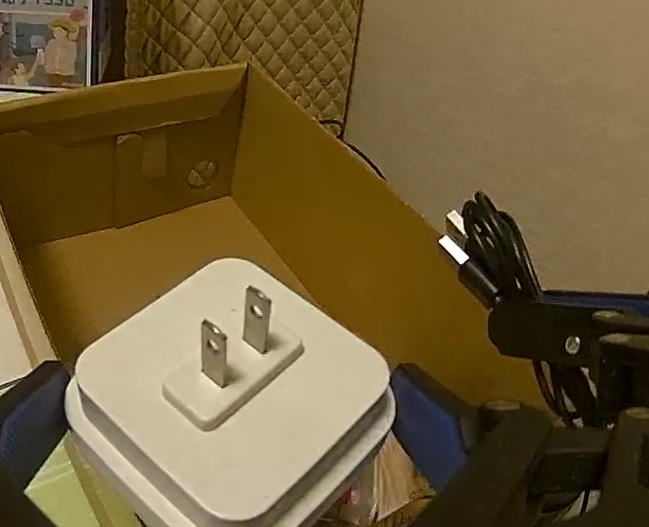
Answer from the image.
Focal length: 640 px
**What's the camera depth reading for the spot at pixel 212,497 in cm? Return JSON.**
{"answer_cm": 11.0}

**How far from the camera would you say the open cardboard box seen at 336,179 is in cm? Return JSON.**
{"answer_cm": 41.8}

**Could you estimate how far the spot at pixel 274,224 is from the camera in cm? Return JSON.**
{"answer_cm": 50.1}

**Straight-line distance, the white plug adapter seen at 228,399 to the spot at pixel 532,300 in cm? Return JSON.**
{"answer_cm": 11.5}

